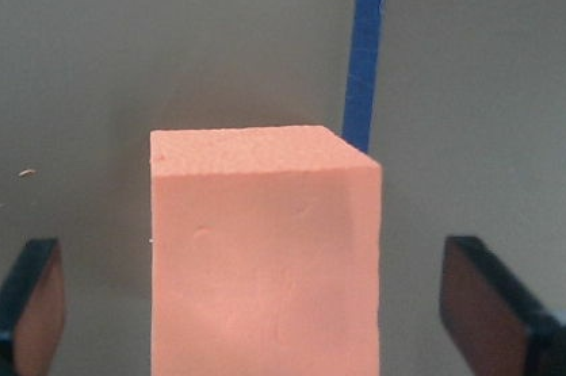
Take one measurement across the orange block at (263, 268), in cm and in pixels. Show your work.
Real span: about 5.7 cm
Edges: (152, 268), (378, 268)
Apparent span = 378 - 152 = 226 px
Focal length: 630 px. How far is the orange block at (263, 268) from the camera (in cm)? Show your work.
Depth = focal length * real span / apparent span = 630 * 5.7 / 226 = 15.9 cm
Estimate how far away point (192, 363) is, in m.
0.16
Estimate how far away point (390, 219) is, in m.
0.22
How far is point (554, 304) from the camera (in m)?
0.23
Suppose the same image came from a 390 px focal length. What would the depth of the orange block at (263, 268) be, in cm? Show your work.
Depth = focal length * real span / apparent span = 390 * 5.7 / 226 = 9.8 cm
